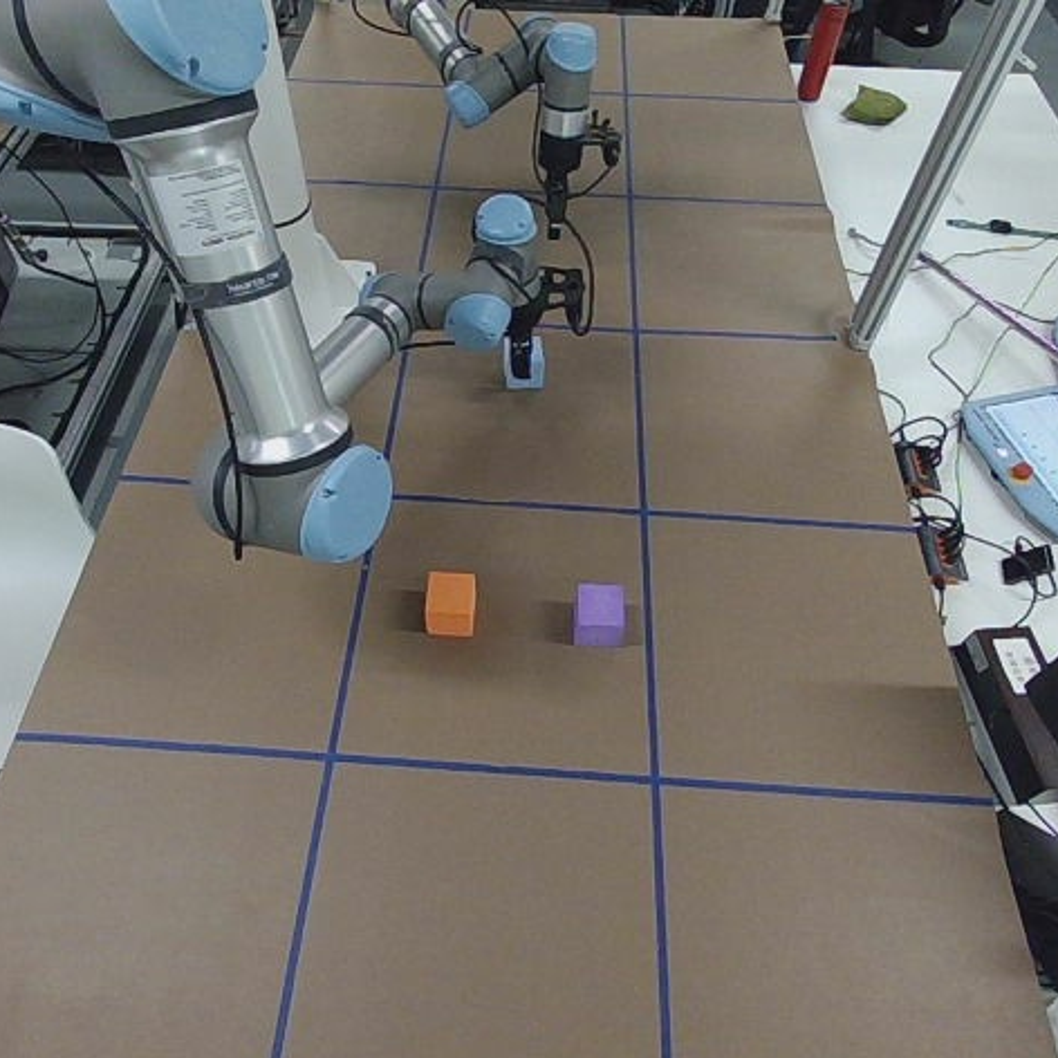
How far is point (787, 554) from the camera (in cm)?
118.8
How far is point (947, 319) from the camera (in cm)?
162.8
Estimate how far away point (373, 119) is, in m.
1.855
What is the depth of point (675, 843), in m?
0.958
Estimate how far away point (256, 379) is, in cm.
72.6
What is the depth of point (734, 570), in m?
1.179
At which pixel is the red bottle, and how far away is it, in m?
(828, 32), 1.970 m
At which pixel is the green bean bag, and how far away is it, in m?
(870, 106), 2.037 m
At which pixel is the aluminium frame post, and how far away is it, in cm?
(994, 63), 103.7 cm
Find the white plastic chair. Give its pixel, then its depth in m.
(1, 512), 1.535 m
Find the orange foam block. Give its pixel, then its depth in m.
(451, 599), 1.071 m
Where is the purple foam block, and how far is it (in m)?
(601, 606), 1.071 m
